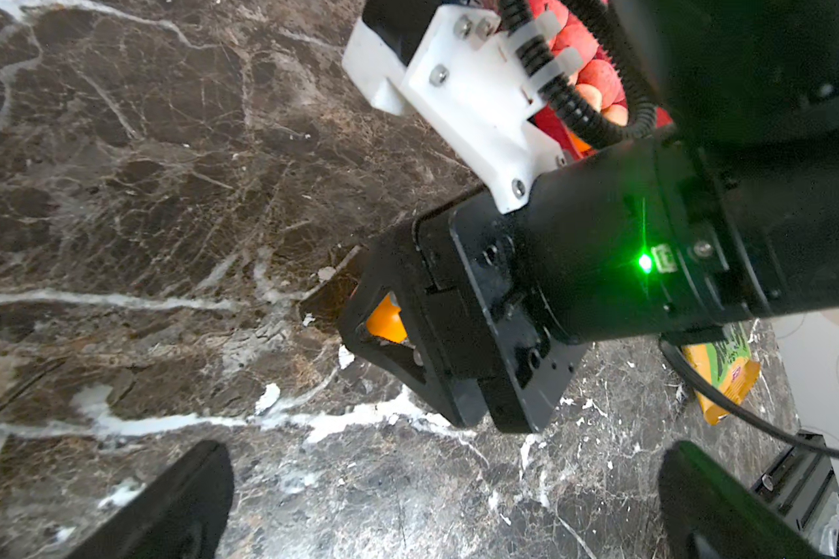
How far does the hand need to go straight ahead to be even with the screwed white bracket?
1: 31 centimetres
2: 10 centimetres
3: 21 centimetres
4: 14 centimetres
2
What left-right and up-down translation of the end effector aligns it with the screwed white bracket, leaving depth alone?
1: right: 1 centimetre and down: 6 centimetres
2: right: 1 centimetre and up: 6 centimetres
2
